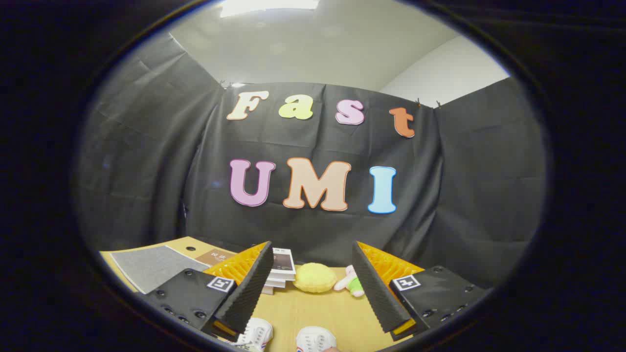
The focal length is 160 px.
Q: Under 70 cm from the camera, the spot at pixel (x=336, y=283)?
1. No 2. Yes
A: 2
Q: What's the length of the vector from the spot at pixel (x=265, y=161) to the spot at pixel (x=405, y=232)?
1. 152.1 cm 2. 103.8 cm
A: 2
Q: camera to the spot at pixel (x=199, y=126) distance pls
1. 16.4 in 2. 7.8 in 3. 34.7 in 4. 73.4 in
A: 3
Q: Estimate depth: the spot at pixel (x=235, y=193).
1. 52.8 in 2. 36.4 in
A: 2
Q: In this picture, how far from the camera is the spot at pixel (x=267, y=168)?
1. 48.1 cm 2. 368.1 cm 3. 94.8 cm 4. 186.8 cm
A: 3
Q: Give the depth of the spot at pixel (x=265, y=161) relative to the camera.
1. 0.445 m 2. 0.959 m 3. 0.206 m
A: 2
